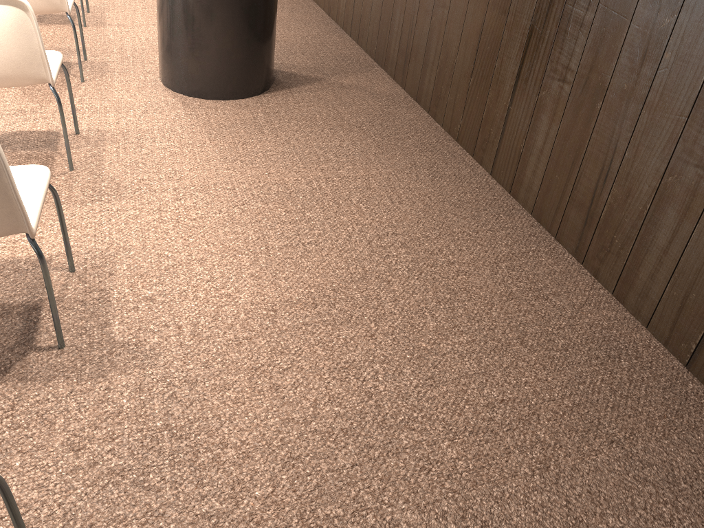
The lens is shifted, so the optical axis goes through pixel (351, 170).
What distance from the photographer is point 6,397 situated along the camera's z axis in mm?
1887

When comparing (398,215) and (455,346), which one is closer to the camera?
(455,346)

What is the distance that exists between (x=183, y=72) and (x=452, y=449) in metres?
2.92

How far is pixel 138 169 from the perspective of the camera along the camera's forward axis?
3.15 meters

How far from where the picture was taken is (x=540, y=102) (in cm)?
309

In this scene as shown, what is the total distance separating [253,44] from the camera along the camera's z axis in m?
3.96

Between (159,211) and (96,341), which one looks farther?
(159,211)

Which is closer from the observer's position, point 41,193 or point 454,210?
point 41,193

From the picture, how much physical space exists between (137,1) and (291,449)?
5024 millimetres

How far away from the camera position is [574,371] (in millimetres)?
2270

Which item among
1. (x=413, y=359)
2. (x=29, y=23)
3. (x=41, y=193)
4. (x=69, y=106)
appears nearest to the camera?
(x=41, y=193)

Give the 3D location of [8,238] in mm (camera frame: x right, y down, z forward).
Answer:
(-1451, 284, 2547)

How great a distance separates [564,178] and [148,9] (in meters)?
4.26

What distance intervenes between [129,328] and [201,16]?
2187 millimetres

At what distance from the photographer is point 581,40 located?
2.78 meters

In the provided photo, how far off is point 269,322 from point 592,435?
120 centimetres

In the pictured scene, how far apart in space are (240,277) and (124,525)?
1.05m

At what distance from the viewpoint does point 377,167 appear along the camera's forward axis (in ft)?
11.4

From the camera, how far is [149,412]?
6.23ft

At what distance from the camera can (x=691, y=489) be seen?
1891 millimetres

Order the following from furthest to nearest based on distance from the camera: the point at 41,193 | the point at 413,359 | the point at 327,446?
the point at 413,359 > the point at 41,193 > the point at 327,446

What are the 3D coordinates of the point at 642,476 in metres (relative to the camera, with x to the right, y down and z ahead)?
(0.92, 0.97, 1.91)

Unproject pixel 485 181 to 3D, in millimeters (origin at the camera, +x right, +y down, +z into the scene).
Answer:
(775, 59, 3493)
